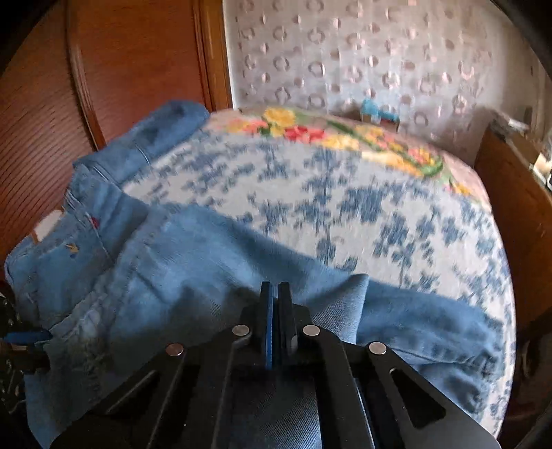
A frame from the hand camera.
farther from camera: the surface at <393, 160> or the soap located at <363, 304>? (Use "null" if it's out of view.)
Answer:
null
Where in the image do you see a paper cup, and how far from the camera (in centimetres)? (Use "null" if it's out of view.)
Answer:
null
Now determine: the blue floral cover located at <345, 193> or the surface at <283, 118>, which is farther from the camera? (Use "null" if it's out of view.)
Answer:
Probably the surface at <283, 118>.
